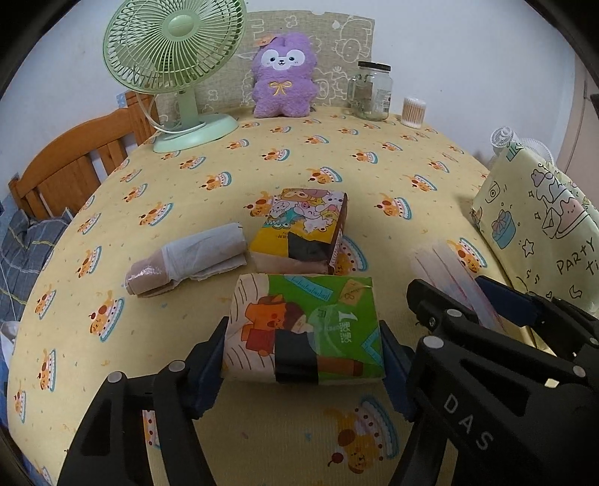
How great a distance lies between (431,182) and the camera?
0.241 m

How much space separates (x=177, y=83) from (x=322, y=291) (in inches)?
13.65

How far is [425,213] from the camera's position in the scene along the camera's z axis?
197mm

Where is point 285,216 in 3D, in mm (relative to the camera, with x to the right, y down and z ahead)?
(-11, -29, 148)

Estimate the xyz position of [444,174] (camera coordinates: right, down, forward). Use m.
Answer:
(0.200, -0.123, 0.262)

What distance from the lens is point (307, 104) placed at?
0.401 metres

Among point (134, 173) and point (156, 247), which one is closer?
point (156, 247)

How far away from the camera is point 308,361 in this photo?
90mm

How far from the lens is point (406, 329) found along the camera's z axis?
0.399 ft

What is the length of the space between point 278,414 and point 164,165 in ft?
1.121

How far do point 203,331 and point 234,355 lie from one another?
0.042 meters

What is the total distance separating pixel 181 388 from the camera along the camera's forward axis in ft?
0.210

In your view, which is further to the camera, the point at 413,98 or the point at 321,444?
the point at 413,98

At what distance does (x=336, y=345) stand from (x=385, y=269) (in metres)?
0.078

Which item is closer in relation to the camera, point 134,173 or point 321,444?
point 321,444

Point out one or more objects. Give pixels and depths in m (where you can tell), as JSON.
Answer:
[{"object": "fan", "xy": [175, 57]}, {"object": "green tissue pack", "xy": [304, 329], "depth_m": 0.100}]

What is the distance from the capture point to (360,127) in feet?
1.239

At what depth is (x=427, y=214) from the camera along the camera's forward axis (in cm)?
19.6
